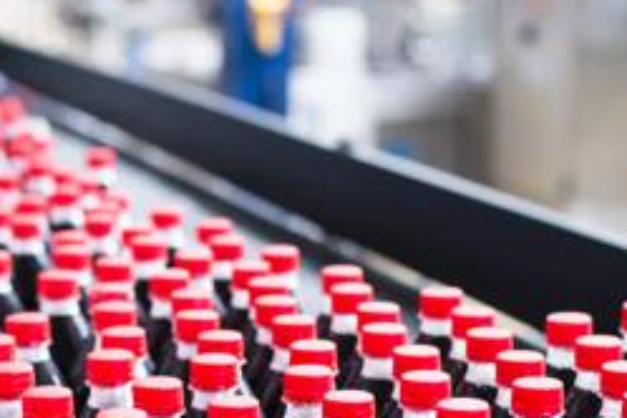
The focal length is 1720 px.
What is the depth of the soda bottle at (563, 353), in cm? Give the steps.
Edge pixels: (576, 311), (549, 375)
Real span ≈ 6.4 cm
Span in the image = √((576 - 549)² + (375 - 311)²) = 69 px
Distance = focal length · real span / span in the image = 1720 · 6.4 / 69 = 159.5 cm
